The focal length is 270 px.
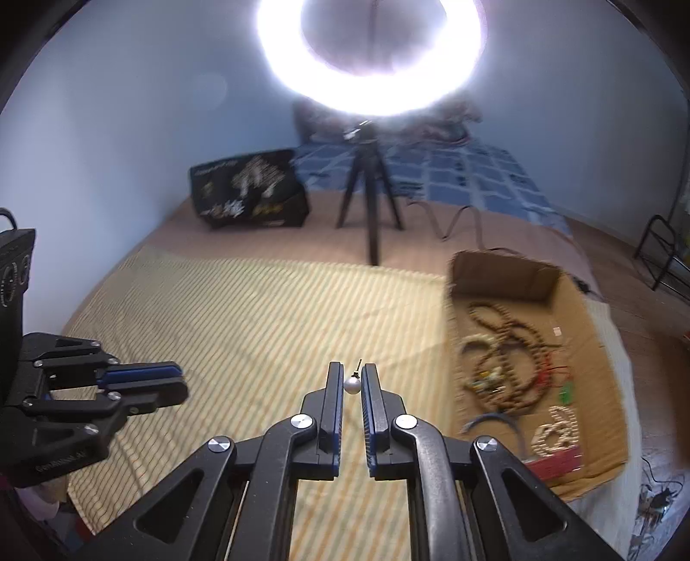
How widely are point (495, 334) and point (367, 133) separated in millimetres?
297

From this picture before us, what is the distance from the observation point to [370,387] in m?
0.102

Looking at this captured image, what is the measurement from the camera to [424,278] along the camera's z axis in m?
0.344

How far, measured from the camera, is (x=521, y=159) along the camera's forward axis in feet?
3.805

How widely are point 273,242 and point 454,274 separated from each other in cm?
29.5

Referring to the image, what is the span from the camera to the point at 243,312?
0.320 m

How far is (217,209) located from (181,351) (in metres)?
0.291

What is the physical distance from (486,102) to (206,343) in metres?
1.660

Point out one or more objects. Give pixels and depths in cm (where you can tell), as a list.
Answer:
- tripod [370,207]: 35.3 cm
- cardboard box [595,345]

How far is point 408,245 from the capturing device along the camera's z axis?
0.413 meters

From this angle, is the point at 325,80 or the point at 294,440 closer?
the point at 294,440

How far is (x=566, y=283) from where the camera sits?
0.248 metres

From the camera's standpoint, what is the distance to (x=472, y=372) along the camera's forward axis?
235mm

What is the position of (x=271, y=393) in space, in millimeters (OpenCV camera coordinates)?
(-74, 91, 240)

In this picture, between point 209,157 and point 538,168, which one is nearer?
point 209,157

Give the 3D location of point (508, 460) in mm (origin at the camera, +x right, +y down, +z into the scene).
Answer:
(47, 47, 56)

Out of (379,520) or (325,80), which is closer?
(379,520)

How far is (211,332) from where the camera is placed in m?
0.298
